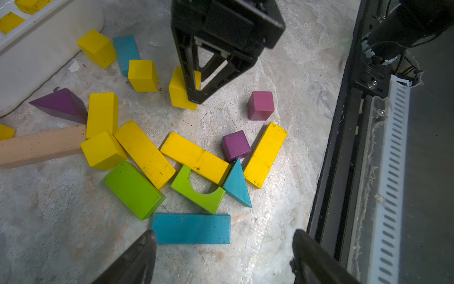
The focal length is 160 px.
How much should the hand move in the plane perpendicular to the gripper's axis to point right at the tan bar at pixel (41, 146), in cm?
21.4 cm to the left; 0.2 cm up

For alignment with the teal bar at pixel (191, 228), what lateral step should the arm take, in cm?
3.7 cm to the left

If the end effector travels 7 cm straight along where it's pointed, does it stop short of the tan bar at pixel (41, 146)?
Yes

Along the gripper's pointing direction, how far is the fingertip plane from the teal bar at pixel (191, 228), in cm?
6.1 cm

